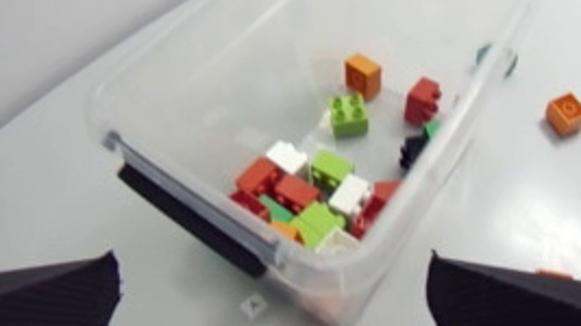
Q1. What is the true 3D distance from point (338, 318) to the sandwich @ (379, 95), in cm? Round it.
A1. Not in frame.

Q2. Between point (401, 296) and point (490, 114), which is at greater depth?
A2. Point (490, 114).

Q3. the depth at the orange brick @ (566, 116), in cm? Round it.
A3. About 41 cm.

